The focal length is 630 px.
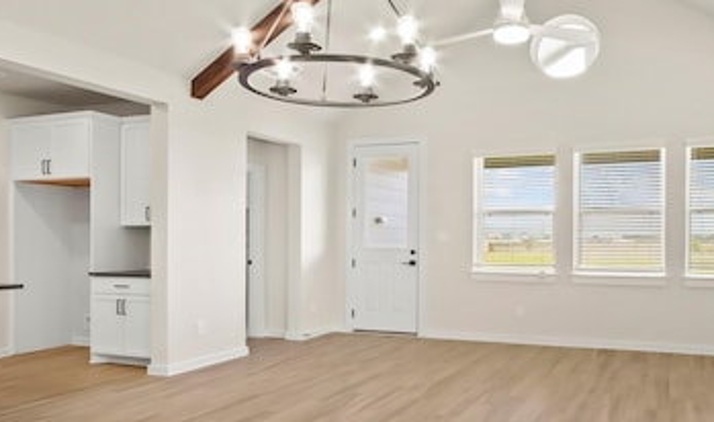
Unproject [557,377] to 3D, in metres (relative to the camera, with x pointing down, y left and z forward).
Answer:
(1.44, -1.73, 5.17)

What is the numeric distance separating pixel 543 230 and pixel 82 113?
4933mm

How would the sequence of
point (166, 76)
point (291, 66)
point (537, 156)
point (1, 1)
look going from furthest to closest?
point (537, 156), point (166, 76), point (1, 1), point (291, 66)

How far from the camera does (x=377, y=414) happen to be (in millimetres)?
4219

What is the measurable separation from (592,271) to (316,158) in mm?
3532

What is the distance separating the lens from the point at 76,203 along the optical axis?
25.5 feet

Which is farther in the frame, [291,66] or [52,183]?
[52,183]

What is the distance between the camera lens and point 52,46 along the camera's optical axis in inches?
193

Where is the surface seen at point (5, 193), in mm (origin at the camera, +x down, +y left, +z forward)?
(-163, 3639, 7209)

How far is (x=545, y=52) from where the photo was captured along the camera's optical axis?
21.4 feet

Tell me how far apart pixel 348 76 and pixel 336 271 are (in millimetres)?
2427

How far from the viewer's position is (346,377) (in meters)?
5.36

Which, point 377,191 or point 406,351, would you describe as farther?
point 377,191

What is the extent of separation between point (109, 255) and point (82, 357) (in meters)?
1.07

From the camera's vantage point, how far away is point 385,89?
8014mm

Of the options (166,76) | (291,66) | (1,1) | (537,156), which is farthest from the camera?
(537,156)

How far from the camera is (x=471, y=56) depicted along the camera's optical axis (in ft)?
24.0

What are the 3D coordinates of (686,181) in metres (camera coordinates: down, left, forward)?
(-0.31, -3.42, 6.14)

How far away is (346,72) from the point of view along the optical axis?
23.5ft

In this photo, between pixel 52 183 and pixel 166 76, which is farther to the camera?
pixel 52 183

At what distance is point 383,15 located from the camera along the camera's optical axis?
6524mm

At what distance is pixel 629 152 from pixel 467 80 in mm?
2038

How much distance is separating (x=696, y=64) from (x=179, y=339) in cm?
573
